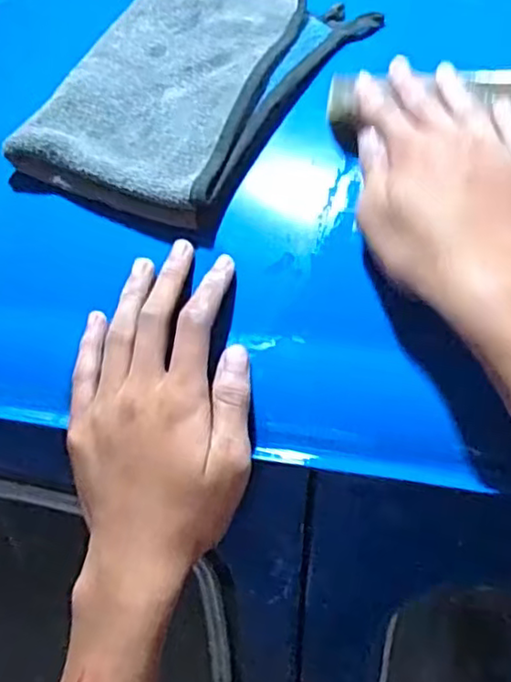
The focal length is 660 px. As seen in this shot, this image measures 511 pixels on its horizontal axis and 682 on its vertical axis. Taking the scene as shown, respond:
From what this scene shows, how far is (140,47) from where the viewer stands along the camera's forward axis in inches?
16.85

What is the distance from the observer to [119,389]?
34.0 centimetres

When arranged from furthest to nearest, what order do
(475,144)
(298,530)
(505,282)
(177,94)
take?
(177,94), (298,530), (475,144), (505,282)

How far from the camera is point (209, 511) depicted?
319mm

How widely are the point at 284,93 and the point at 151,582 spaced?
0.28m

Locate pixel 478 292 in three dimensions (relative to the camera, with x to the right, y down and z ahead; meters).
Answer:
(0.096, -0.021, 0.286)

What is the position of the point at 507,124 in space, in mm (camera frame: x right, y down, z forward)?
(138, -118, 360)

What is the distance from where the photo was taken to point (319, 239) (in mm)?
364

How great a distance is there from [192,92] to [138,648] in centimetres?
30.5

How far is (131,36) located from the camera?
435 millimetres

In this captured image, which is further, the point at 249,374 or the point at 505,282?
the point at 249,374

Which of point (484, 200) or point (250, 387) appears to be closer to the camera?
point (484, 200)

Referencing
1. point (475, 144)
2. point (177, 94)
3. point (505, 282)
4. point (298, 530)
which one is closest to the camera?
point (505, 282)

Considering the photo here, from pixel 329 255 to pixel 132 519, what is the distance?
6.71 inches

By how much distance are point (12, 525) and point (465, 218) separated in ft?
3.14

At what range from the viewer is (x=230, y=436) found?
327mm

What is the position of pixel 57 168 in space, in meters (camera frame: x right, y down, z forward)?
(-0.118, -0.103, 0.391)

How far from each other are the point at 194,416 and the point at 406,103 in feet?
0.69

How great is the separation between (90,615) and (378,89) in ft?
1.05

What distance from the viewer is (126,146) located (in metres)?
0.38

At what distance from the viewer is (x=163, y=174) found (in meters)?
0.37

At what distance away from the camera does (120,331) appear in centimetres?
35.4

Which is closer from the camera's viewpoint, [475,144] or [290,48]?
[475,144]
